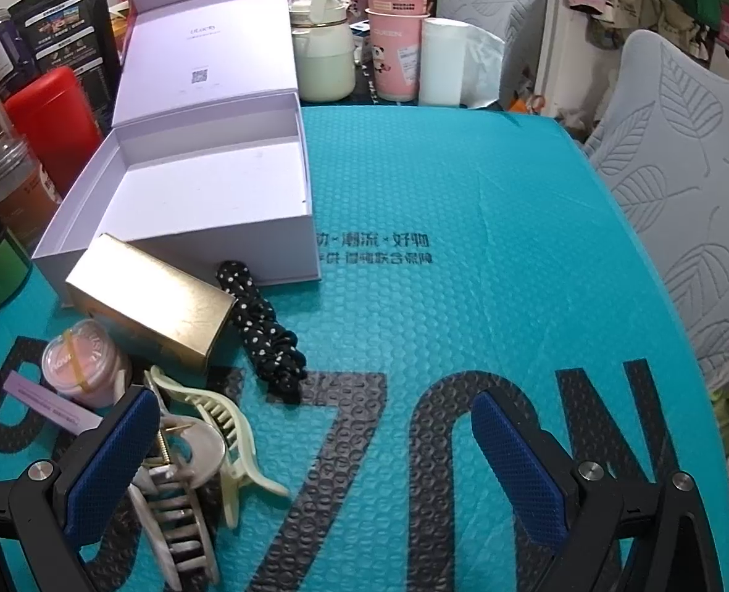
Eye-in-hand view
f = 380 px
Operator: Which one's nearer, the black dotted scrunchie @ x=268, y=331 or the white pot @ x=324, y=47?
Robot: The black dotted scrunchie.
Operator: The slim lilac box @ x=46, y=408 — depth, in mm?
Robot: 145 mm.
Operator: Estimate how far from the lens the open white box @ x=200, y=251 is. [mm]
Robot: 233 mm.
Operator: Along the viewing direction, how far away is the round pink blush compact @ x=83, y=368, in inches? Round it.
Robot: 7 in.
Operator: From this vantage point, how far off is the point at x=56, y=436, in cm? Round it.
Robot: 18 cm.
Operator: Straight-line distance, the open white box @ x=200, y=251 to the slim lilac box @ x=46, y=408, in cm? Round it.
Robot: 14 cm.
